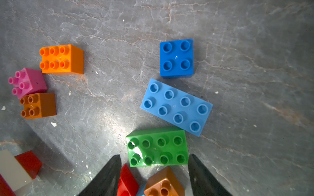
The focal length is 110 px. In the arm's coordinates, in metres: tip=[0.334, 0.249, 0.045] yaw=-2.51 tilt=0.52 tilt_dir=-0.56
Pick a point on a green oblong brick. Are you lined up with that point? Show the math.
Green oblong brick: at (158, 147)
Where the gripper would land: (157, 151)
Error right in the picture ~ 0.000 m
Error up in the picture ~ 0.004 m
Picture right, in the arm's axes = (cos(yaw), sin(yaw)) = (cos(-2.51), sin(-2.51)) = (-0.807, -0.590)
Picture up, in the arm's axes = (-sin(yaw), cos(yaw)) = (0.590, -0.807)
Move = error right * picture right + error up * picture up = 0.000 * (-0.807, -0.590) + 0.004 * (0.590, -0.807) = (0.002, -0.003) m
Goal = tip + move = (0.334, 0.249) + (0.002, -0.003) = (0.336, 0.246) m
Length of the move = sqrt(0.002**2 + (-0.003)**2) = 0.004 m
Lined up (within 0.02 m)? 0.004 < 0.02, so yes
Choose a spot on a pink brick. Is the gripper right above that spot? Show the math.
Pink brick: at (28, 82)
Where the gripper would land: (157, 151)
Error right in the picture ~ -0.184 m
Error up in the picture ~ 0.070 m
Picture right, in the arm's axes = (cos(yaw), sin(yaw)) = (cos(-2.51), sin(-2.51)) = (-0.807, -0.590)
Picture up, in the arm's axes = (-sin(yaw), cos(yaw)) = (0.590, -0.807)
Move = error right * picture right + error up * picture up = -0.184 * (-0.807, -0.590) + 0.070 * (0.590, -0.807) = (0.190, 0.052) m
Goal = tip + move = (0.334, 0.249) + (0.190, 0.052) = (0.524, 0.301) m
Length of the move = sqrt(0.190**2 + 0.052**2) = 0.197 m
Lined up (within 0.02 m)? 0.197 >= 0.02, so no
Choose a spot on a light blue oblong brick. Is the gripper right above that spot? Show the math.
Light blue oblong brick: at (176, 107)
Where the gripper would land: (157, 151)
Error right in the picture ~ 0.018 m
Error up in the picture ~ 0.042 m
Picture right, in the arm's axes = (cos(yaw), sin(yaw)) = (cos(-2.51), sin(-2.51)) = (-0.807, -0.590)
Picture up, in the arm's axes = (-sin(yaw), cos(yaw)) = (0.590, -0.807)
Move = error right * picture right + error up * picture up = 0.018 * (-0.807, -0.590) + 0.042 * (0.590, -0.807) = (0.010, -0.045) m
Goal = tip + move = (0.334, 0.249) + (0.010, -0.045) = (0.344, 0.204) m
Length of the move = sqrt(0.010**2 + (-0.045)**2) = 0.046 m
Lined up (within 0.02 m)? 0.046 >= 0.02, so no
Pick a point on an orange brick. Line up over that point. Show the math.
Orange brick: at (62, 59)
Where the gripper would land: (157, 151)
Error right in the picture ~ -0.123 m
Error up in the picture ~ 0.095 m
Picture right, in the arm's axes = (cos(yaw), sin(yaw)) = (cos(-2.51), sin(-2.51)) = (-0.807, -0.590)
Picture up, in the arm's axes = (-sin(yaw), cos(yaw)) = (0.590, -0.807)
Move = error right * picture right + error up * picture up = -0.123 * (-0.807, -0.590) + 0.095 * (0.590, -0.807) = (0.155, -0.004) m
Goal = tip + move = (0.334, 0.249) + (0.155, -0.004) = (0.489, 0.245) m
Length of the move = sqrt(0.155**2 + (-0.004)**2) = 0.155 m
Lined up before moving (within 0.02 m)? 0.155 >= 0.02, so no
